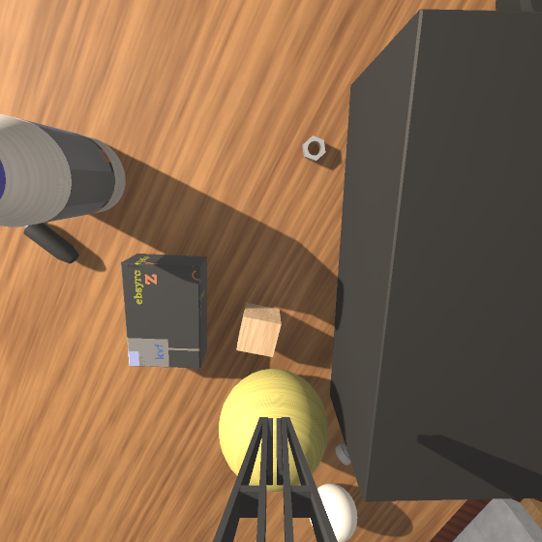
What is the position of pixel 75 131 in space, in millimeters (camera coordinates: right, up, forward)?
(-122, 87, 193)

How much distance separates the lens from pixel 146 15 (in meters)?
0.177

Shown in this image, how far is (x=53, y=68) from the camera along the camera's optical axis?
18.3 cm

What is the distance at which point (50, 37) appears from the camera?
0.179 meters

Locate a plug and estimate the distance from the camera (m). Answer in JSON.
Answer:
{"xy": [51, 242], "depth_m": 0.199}

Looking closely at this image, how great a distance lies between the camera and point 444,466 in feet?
0.525

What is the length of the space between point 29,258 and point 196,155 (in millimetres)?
137

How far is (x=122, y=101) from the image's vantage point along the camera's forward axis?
0.619 feet

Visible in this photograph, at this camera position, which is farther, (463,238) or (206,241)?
(206,241)

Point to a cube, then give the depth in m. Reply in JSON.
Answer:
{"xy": [258, 330], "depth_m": 0.206}

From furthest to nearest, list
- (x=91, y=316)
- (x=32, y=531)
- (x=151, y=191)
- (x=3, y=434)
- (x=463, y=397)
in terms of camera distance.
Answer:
1. (x=32, y=531)
2. (x=3, y=434)
3. (x=91, y=316)
4. (x=151, y=191)
5. (x=463, y=397)

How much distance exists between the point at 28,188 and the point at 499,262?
0.197 metres

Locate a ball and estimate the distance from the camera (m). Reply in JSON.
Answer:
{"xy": [274, 403], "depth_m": 0.187}

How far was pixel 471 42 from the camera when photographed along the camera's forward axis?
10.8cm

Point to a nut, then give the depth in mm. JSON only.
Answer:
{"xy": [318, 143], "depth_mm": 194}

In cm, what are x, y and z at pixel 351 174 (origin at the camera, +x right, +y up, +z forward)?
(4.9, 5.8, 18.7)

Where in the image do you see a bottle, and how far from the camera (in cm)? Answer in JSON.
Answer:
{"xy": [54, 174], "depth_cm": 13.3}

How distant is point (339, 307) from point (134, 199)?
0.157m

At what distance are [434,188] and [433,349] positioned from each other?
0.235 feet

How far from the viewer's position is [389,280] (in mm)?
132

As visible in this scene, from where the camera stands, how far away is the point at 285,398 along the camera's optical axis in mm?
189

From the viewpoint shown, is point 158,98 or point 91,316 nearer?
point 158,98

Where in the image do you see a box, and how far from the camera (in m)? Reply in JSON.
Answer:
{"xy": [165, 310], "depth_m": 0.198}
